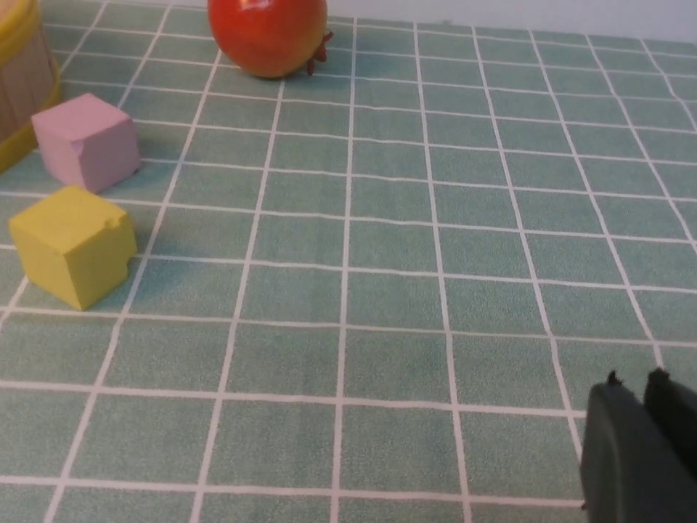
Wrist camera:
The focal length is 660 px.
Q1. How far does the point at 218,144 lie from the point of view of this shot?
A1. 395 millimetres

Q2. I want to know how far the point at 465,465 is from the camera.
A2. 247 millimetres

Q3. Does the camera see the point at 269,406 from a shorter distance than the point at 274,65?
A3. yes

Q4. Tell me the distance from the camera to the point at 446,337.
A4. 294 millimetres

